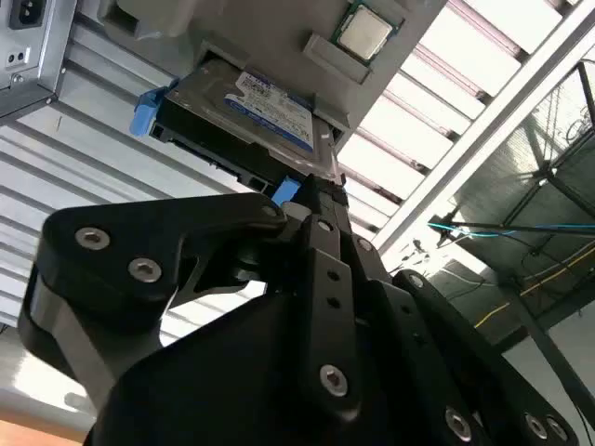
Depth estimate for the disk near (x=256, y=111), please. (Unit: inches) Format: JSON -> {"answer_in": 8.6}
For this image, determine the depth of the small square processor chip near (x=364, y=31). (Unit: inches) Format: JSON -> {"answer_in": 10.8}
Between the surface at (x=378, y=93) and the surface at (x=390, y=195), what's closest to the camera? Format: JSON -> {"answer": "surface at (x=378, y=93)"}
